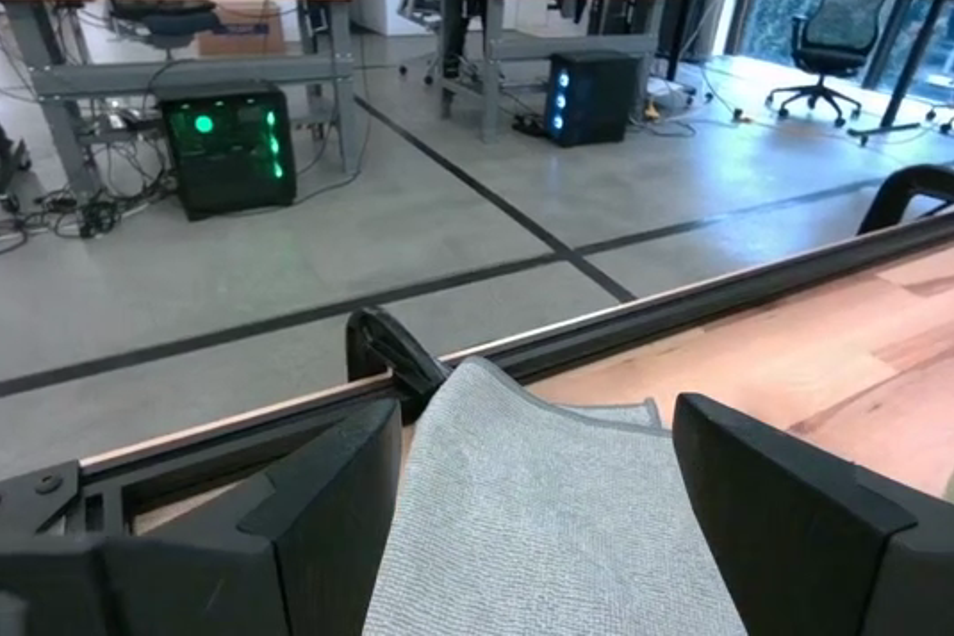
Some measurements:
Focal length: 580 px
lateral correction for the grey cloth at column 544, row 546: right
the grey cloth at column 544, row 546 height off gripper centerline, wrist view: down: 4.3 in
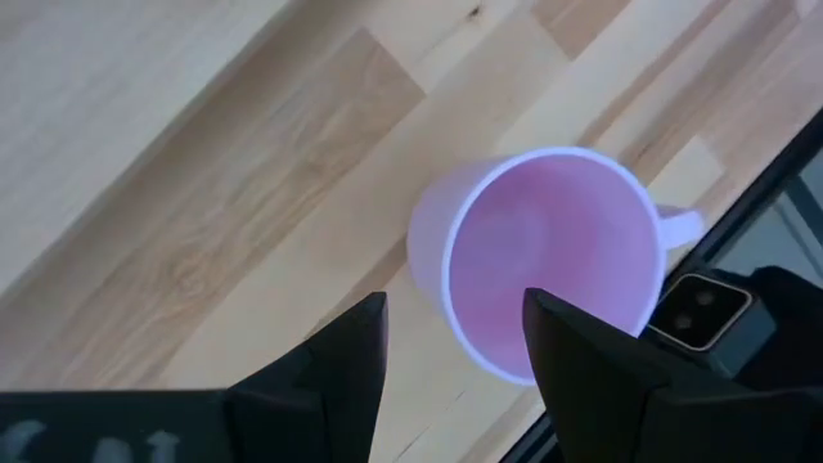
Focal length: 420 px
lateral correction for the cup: right
